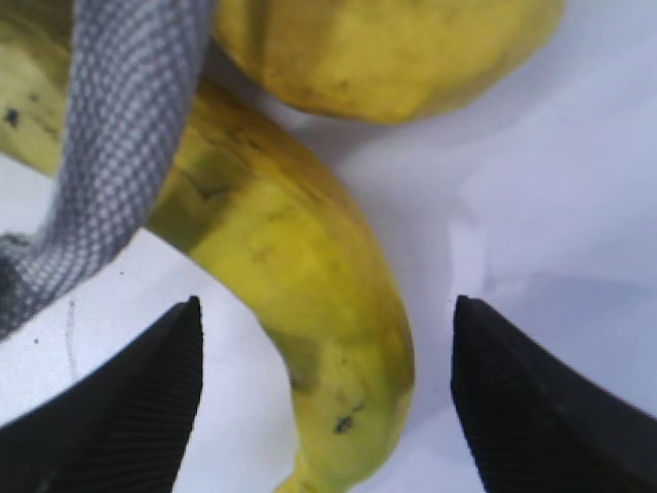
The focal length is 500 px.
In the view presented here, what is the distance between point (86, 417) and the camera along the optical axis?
0.073m

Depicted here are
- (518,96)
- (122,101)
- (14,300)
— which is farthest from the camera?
(518,96)

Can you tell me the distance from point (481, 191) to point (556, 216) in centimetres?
2.2

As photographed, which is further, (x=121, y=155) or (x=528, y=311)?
(x=528, y=311)

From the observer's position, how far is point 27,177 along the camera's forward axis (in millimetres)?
133

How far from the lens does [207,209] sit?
0.097 metres

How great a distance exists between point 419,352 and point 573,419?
0.255 feet

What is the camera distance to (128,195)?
7.9 centimetres

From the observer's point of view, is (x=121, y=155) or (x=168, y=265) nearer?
(x=121, y=155)

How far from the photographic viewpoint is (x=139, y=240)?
0.138 meters

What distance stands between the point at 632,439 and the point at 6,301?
10.2cm

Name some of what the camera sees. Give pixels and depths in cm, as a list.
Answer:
- grey strap [114, 154]: 7.5 cm
- banana [278, 258]: 10.0 cm

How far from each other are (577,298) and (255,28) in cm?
11.5

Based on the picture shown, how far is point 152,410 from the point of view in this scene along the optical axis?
0.089 m

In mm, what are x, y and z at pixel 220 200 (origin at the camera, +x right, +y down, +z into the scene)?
(-21, -5, 96)

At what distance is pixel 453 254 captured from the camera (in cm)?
14.2

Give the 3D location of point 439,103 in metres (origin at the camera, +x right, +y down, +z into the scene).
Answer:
(0.022, -0.025, 0.100)

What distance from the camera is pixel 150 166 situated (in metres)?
0.077
